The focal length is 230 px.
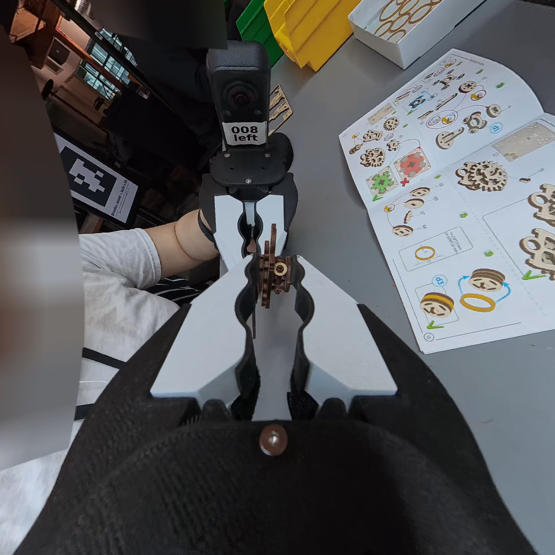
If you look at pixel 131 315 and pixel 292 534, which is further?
pixel 131 315

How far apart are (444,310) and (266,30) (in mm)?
778

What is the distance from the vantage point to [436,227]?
7.80 inches

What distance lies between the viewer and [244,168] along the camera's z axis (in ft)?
0.73

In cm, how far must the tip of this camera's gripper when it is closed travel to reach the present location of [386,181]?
16.7

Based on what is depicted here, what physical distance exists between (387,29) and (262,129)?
0.33m

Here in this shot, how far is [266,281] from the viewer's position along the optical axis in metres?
0.15

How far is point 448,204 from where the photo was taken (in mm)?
197

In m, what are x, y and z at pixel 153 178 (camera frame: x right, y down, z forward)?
(-1.252, -0.996, 2.349)

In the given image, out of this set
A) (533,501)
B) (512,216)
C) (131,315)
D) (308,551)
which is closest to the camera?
(308,551)

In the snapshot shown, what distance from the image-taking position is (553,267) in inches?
5.74

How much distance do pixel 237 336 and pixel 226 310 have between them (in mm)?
15

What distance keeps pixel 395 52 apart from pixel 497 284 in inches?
12.22

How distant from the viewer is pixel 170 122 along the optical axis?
1321 millimetres

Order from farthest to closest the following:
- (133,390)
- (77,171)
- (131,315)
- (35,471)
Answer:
(77,171) → (131,315) → (35,471) → (133,390)

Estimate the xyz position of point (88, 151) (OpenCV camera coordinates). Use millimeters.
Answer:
(-645, -431, 794)

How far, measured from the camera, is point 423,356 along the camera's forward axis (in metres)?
0.17

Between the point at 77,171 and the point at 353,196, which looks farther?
the point at 77,171

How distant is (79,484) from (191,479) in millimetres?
24

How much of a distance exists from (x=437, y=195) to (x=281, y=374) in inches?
8.90

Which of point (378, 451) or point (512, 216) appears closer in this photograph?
point (378, 451)

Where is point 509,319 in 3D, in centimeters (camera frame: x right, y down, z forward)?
(14.9, 2.7, 15.0)

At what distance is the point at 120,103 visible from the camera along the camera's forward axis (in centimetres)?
118.0

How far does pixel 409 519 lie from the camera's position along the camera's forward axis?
0.131 ft

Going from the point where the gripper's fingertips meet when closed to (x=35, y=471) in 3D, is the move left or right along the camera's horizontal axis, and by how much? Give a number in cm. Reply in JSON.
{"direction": "left", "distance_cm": 22.7}

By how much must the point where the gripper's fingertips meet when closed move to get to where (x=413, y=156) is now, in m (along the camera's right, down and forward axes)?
(0.134, -0.104, 0.074)

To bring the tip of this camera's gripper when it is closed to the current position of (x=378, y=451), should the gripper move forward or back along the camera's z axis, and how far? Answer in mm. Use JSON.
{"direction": "back", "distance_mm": 105}
